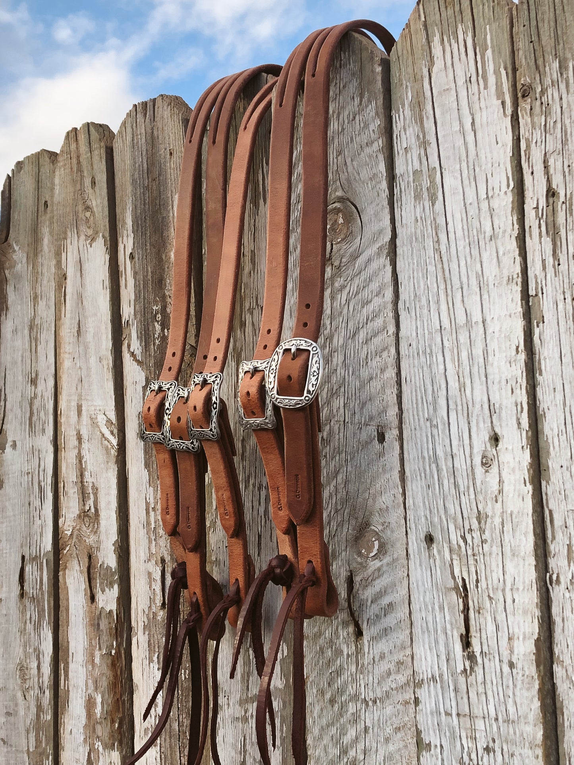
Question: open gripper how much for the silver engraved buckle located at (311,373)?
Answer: ~4.8 centimetres

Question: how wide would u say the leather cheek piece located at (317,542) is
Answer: ~1.9 centimetres

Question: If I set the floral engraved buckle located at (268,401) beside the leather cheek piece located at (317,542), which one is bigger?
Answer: the leather cheek piece

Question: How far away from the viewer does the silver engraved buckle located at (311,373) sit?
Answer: ~61.1 centimetres

